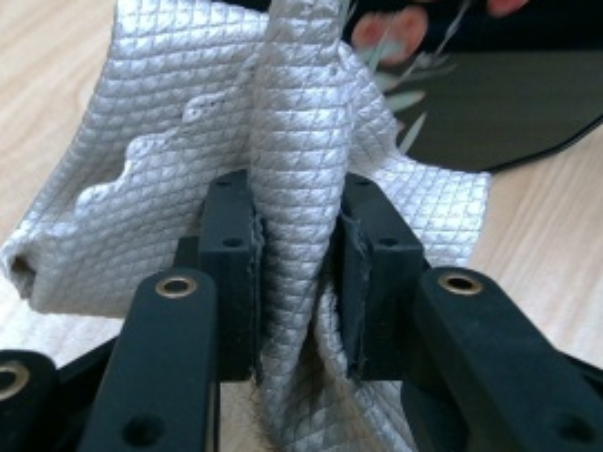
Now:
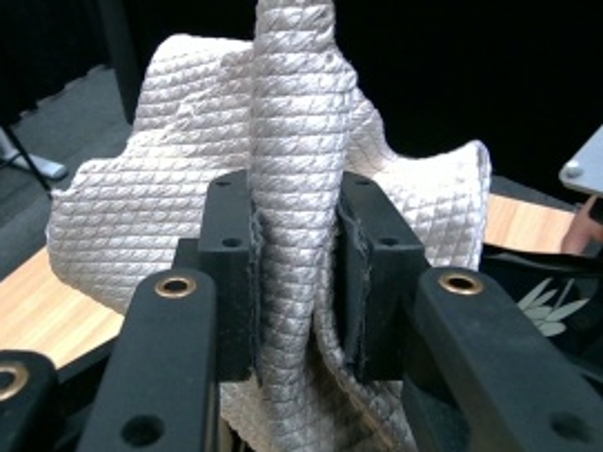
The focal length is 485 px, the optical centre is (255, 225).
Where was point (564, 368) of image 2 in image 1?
on the gripper
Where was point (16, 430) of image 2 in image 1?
on the gripper
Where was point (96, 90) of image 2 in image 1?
out of view
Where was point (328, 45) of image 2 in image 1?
moved
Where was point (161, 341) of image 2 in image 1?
on the gripper
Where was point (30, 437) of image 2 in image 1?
on the gripper
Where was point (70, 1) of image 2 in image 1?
out of view
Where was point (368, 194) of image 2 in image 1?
on the gripper
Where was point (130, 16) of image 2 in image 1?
out of view
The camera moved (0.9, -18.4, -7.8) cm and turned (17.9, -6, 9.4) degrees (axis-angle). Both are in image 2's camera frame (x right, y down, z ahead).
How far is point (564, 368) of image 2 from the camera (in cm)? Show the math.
In image 1: it moves with the camera, so can't triangulate
Estimated depth ≈ 5.6 cm
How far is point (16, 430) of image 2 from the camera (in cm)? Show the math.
In image 1: it moves with the camera, so can't triangulate
Estimated depth ≈ 5.3 cm
